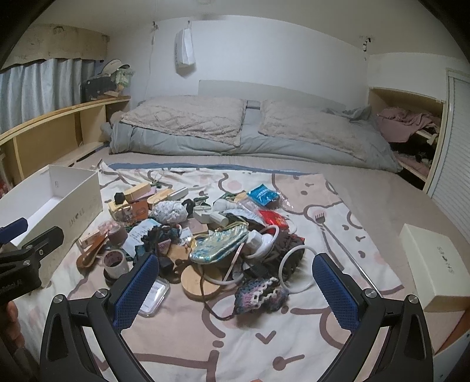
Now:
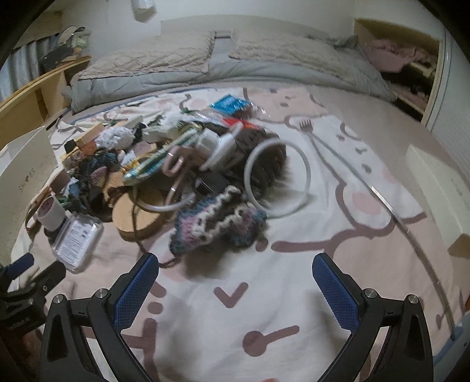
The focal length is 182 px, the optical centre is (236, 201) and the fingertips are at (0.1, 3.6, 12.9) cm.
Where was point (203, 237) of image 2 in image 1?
[256, 305]
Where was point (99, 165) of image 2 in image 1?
[165, 237]
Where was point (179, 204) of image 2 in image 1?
[234, 281]
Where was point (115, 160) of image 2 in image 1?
[177, 235]
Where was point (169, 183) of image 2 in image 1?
[225, 264]
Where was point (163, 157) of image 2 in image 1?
[228, 250]
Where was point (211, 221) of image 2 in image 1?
[260, 296]
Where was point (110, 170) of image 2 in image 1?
[173, 242]
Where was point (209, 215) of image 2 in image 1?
[260, 293]
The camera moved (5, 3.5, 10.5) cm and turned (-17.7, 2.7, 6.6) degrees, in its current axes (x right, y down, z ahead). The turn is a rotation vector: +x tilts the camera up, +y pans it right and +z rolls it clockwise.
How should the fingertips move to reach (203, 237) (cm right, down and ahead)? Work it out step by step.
Same point in image 1: (256, 305)
Lens distortion: too large to triangulate
Estimated depth ≈ 13.7 cm
Right of the camera = (x - centre x) * depth / focal length = (203 - 236) * 13.7 / 182 = -2.5 cm
Down from the camera = (y - centre y) * depth / focal length = (237 - 201) * 13.7 / 182 = 2.7 cm
Offset = (right, down, depth) - fingertips = (-2.5, 2.7, 13.7) - (0.1, 3.6, 12.9) = (-2.6, -0.9, 0.8) cm
Is that point where the fingertips would close? maybe
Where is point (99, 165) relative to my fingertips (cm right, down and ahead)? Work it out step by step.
Same point in image 1: (165, 237)
Lens distortion: too large to triangulate
Estimated depth ≈ 18.4 cm
Right of the camera ≈ -17.9 cm
Down from the camera ≈ -4.7 cm
Offset = (right, down, depth) - fingertips = (-17.9, -4.7, 18.4) - (0.1, 3.6, 12.9) = (-18.0, -8.3, 5.5) cm
Is that point where the fingertips would close? no
